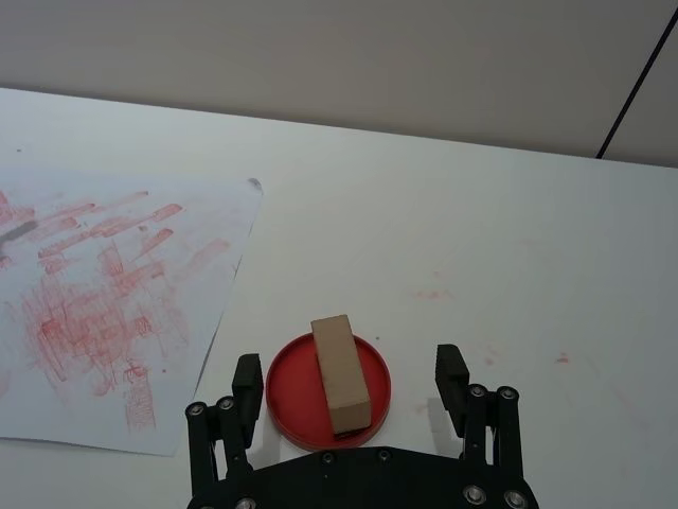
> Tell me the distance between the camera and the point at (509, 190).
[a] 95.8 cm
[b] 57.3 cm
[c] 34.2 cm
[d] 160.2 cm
c
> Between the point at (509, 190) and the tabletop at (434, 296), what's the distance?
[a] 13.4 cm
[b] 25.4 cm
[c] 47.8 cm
a
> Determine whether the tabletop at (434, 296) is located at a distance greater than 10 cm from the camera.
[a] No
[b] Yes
b
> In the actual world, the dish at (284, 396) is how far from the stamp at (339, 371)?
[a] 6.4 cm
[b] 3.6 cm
b
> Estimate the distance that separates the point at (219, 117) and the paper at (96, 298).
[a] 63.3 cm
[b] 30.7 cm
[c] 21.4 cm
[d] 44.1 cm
c
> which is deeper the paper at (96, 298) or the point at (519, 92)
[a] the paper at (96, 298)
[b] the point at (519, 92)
b
